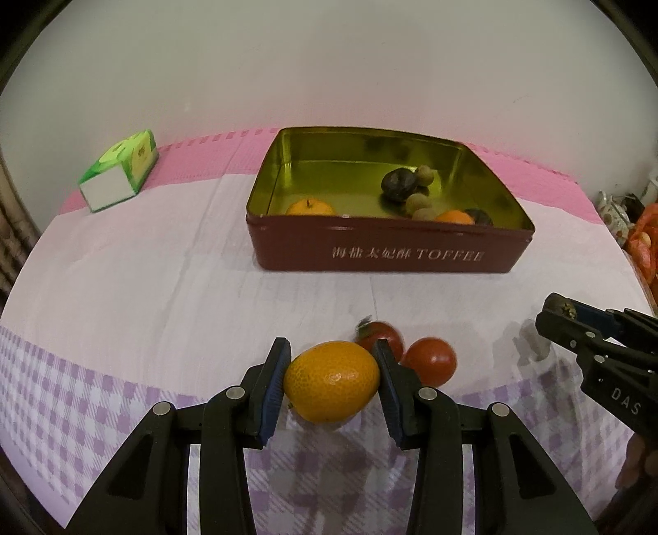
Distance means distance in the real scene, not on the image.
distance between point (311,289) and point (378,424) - 10.0 centimeters
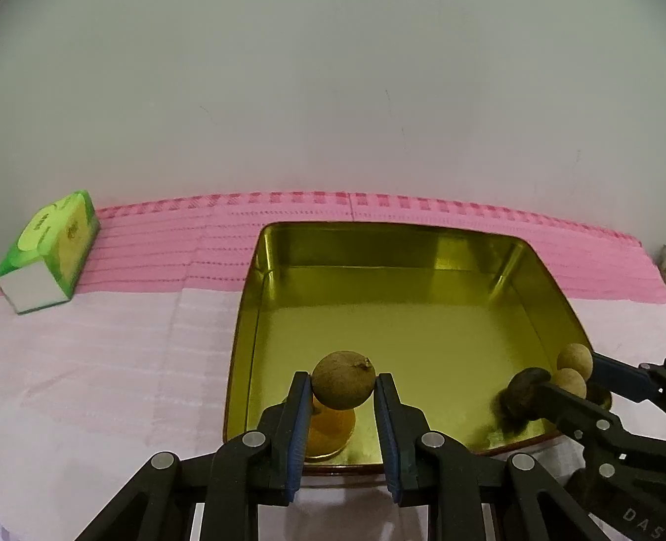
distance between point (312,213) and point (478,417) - 25.3 centimeters
